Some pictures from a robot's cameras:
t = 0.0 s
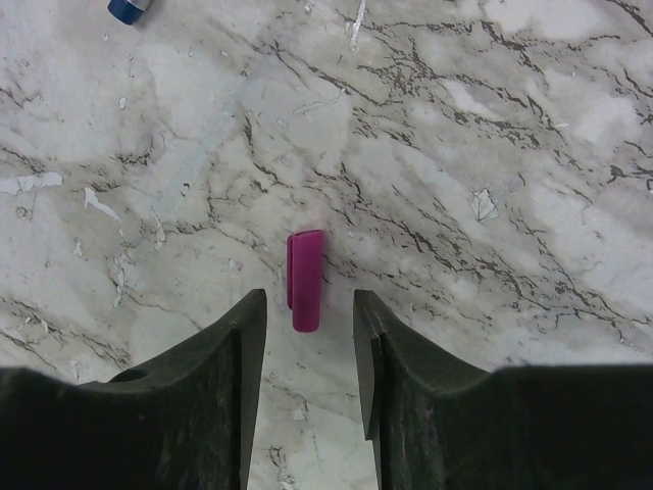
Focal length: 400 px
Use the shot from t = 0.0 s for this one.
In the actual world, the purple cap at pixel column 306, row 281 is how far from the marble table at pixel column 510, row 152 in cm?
8.6 cm.

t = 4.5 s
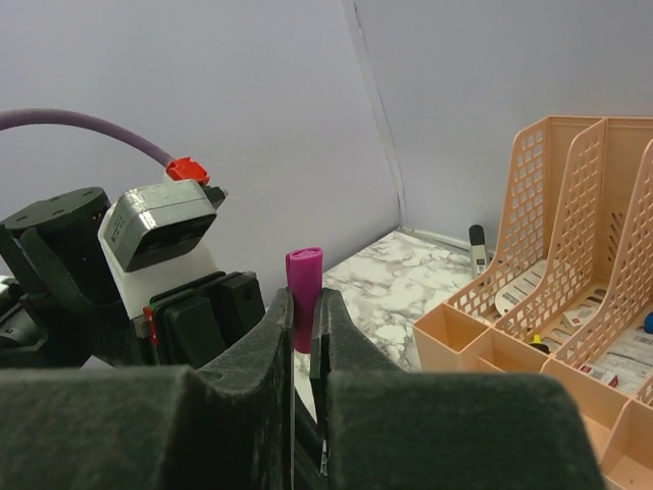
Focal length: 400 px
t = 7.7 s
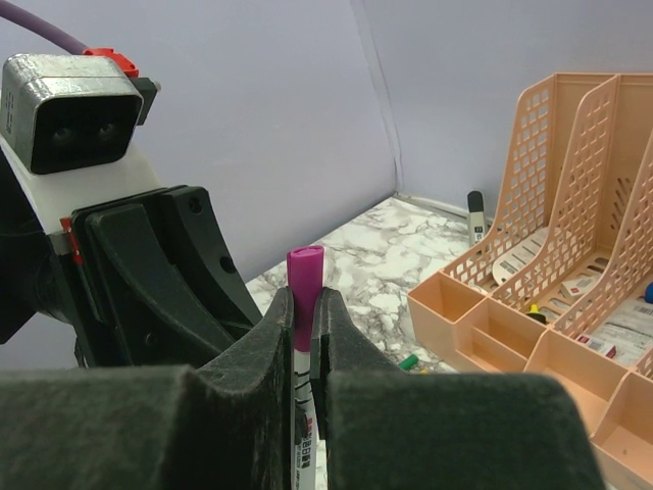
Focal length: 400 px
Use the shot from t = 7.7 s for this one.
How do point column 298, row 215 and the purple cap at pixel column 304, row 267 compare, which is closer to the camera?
The purple cap at pixel column 304, row 267.

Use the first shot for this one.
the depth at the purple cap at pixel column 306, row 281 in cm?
15.5 cm.

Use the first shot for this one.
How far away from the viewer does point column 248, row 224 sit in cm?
16.1 cm.

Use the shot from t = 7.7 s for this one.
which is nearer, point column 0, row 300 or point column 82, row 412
Point column 82, row 412.

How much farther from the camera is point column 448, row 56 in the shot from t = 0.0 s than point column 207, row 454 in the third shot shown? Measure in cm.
9.3 cm.

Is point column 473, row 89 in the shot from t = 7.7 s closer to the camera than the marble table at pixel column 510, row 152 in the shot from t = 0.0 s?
No.

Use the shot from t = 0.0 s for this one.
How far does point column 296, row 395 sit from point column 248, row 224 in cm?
8.2 cm.

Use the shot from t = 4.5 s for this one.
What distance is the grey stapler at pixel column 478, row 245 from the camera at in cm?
74.9 cm.

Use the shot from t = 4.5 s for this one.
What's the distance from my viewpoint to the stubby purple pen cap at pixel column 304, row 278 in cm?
13.6 cm.

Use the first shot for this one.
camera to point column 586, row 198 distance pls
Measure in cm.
13.6 cm.

